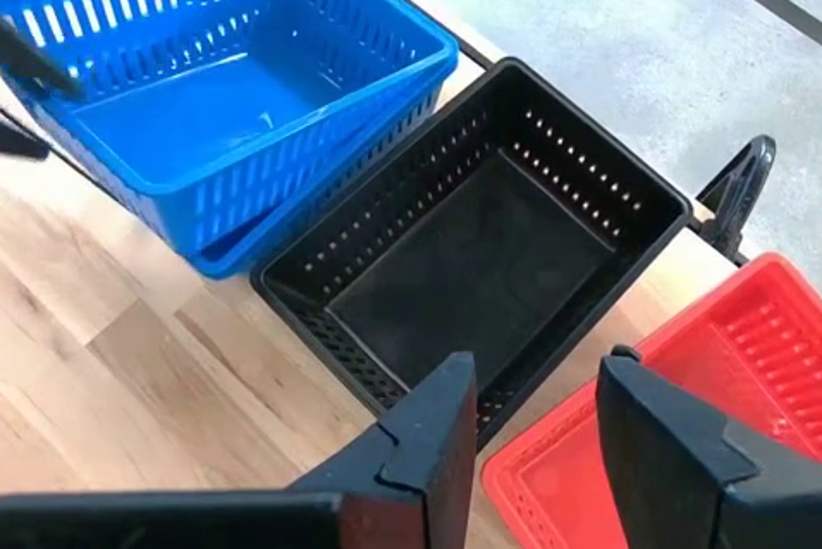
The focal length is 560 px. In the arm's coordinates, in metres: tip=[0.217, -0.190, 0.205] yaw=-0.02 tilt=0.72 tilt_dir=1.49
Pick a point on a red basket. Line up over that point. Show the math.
Red basket: at (757, 348)
Where the gripper would land: (483, 448)
Offset right in the picture ≈ 0.135 m
Offset up in the picture ≈ 0.046 m
Picture right, in the arm's axes = (cos(yaw), sin(yaw)) = (cos(-0.02), sin(-0.02)) = (1.000, -0.020)
Picture up, in the arm's axes = (-sin(yaw), cos(yaw)) = (0.020, 1.000)
Move = offset right × picture right + offset up × picture up = 0.135 × (1.000, -0.020) + 0.046 × (0.020, 1.000) = (0.136, 0.043) m
Target = tip + move = (0.217, -0.190) + (0.136, 0.043) = (0.353, -0.147) m
Distance to move = √(0.136² + 0.043²) = 0.143 m
Lined up before the move (within 0.02 m)? 0.143 ≥ 0.02, so no
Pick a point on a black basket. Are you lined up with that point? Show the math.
Black basket: at (489, 240)
Where the gripper would land: (483, 448)
Offset right in the picture ≈ 0.001 m
Offset up in the picture ≈ 0.112 m
Picture right, in the arm's axes = (cos(yaw), sin(yaw)) = (cos(-0.02), sin(-0.02)) = (1.000, -0.020)
Picture up, in the arm's axes = (-sin(yaw), cos(yaw)) = (0.020, 1.000)
Move = offset right × picture right + offset up × picture up = 0.001 × (1.000, -0.020) + 0.112 × (0.020, 1.000) = (0.003, 0.112) m
Target = tip + move = (0.217, -0.190) + (0.003, 0.112) = (0.220, -0.078) m
Distance to move = √(0.003² + 0.112²) = 0.112 m
Lined up (within 0.02 m)? 0.112 ≥ 0.02, so no
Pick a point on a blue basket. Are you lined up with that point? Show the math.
Blue basket: at (241, 64)
Where the gripper would land: (483, 448)
Offset right in the picture ≈ -0.149 m
Offset up in the picture ≈ 0.213 m
Picture right, in the arm's axes = (cos(yaw), sin(yaw)) = (cos(-0.02), sin(-0.02)) = (1.000, -0.020)
Picture up, in the arm's axes = (-sin(yaw), cos(yaw)) = (0.020, 1.000)
Move = offset right × picture right + offset up × picture up = -0.149 × (1.000, -0.020) + 0.213 × (0.020, 1.000) = (-0.145, 0.216) m
Target = tip + move = (0.217, -0.190) + (-0.145, 0.216) = (0.072, 0.026) m
Distance to move = √((-0.145)² + 0.216²) = 0.260 m
Lined up (within 0.02 m)? 0.260 ≥ 0.02, so no
